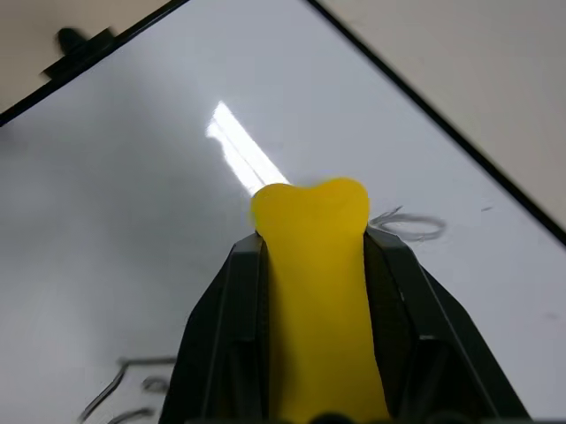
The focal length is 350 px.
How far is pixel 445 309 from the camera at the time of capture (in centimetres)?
6.6

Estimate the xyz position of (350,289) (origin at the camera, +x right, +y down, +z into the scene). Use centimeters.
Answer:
(1.7, 1.9, 8.4)

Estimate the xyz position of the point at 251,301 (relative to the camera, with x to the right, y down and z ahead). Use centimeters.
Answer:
(-0.5, 1.8, 6.8)

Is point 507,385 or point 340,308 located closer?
point 507,385

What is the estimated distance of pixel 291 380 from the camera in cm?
8.3

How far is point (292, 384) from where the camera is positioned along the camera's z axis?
8.3 centimetres

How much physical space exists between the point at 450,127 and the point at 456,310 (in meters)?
0.09

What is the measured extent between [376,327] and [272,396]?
0.098 ft

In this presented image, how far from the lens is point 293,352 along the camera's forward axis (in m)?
0.08

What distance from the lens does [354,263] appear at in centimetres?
8.7

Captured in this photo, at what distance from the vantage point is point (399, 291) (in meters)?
0.07

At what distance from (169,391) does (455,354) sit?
0.162 ft

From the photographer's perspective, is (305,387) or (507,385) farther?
(305,387)

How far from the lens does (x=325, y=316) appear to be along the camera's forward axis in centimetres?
8.2

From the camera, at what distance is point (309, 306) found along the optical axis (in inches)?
3.34

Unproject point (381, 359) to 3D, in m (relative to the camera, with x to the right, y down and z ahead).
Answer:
(0.023, 0.033, 0.078)

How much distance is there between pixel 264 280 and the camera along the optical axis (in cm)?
8.5

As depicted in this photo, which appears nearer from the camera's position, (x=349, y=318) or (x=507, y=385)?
(x=507, y=385)

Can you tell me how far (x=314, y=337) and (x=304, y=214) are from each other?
3.2 centimetres
